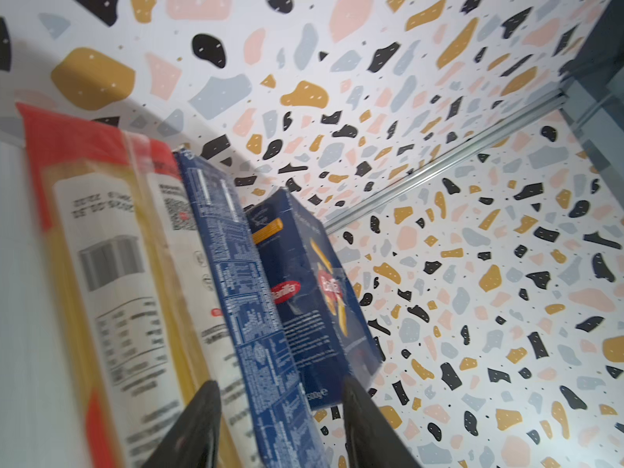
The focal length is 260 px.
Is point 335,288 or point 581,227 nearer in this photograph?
point 335,288

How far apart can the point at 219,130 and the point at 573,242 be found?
74.8cm

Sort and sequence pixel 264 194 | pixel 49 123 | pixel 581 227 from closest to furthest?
pixel 49 123, pixel 264 194, pixel 581 227

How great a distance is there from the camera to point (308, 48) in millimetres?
294

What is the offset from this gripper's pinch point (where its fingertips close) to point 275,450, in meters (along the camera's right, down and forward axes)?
(-0.011, 0.064, 0.057)

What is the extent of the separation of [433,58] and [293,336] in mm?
400

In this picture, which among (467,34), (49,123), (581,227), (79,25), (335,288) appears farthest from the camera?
(581,227)

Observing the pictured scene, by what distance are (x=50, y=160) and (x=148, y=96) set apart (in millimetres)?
166

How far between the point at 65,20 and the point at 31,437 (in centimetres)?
25.1

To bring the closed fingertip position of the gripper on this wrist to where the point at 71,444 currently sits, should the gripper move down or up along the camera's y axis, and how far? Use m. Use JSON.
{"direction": "down", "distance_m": 0.024}

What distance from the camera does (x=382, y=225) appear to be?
73.3 centimetres

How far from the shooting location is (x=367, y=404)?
7.8cm

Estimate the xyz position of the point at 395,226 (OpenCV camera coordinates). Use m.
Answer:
(0.215, -0.017, 0.724)

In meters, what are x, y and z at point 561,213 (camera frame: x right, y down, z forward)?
(0.534, -0.040, 0.635)

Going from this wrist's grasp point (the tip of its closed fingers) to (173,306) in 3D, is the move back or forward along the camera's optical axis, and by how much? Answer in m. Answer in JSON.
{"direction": "forward", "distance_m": 0.036}

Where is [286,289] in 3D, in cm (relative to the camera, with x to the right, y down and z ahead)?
(-2.4, 4.8, 23.6)

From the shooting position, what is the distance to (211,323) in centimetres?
13.7

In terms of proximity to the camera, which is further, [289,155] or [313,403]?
[289,155]

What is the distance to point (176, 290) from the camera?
132 millimetres

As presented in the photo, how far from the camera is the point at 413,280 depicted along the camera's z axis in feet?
2.307

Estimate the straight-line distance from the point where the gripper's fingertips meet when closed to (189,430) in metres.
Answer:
0.036

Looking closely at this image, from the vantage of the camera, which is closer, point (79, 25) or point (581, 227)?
point (79, 25)

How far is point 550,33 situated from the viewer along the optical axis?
468 millimetres

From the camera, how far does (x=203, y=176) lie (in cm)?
20.4

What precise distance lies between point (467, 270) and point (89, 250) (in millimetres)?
737

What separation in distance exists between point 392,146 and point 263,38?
13.97 inches

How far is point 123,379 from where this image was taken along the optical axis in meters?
0.104
